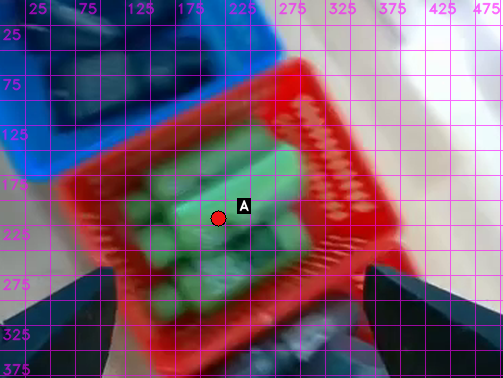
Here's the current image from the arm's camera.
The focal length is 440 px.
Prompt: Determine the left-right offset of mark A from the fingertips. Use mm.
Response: Left: 6 mm.

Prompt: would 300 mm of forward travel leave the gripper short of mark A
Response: No.

